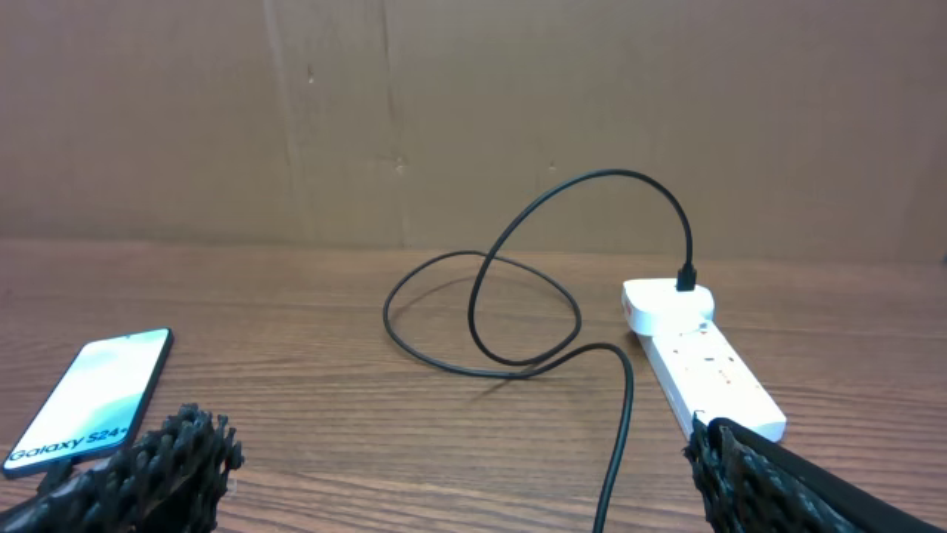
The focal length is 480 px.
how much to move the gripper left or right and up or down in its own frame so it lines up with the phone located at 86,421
Left: 287 mm, down: 183 mm.
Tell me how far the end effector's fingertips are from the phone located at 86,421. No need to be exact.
395 mm.
